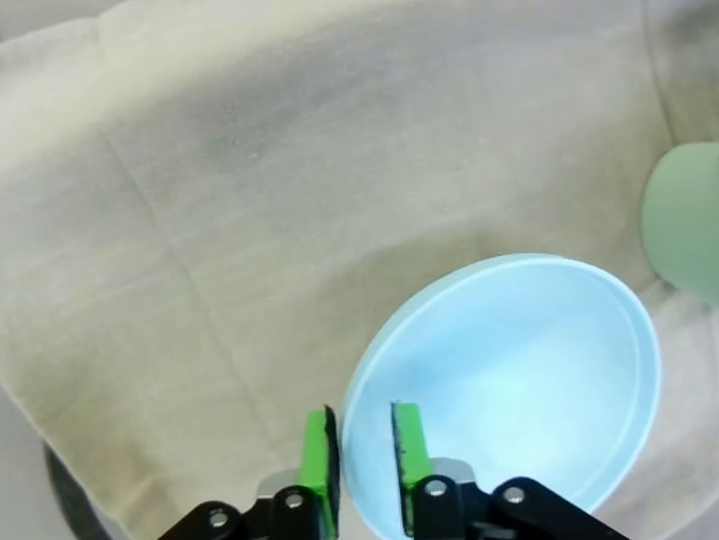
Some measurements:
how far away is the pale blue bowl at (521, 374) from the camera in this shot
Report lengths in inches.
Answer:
7
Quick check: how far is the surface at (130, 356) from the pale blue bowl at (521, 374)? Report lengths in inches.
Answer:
5
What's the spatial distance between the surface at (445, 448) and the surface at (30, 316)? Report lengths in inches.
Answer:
6
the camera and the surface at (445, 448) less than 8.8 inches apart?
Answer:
Yep.
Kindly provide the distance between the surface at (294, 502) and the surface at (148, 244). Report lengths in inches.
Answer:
4
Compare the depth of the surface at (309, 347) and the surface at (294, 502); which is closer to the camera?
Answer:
surface at (294, 502)
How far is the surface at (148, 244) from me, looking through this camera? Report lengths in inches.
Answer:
6
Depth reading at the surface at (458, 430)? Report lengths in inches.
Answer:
7
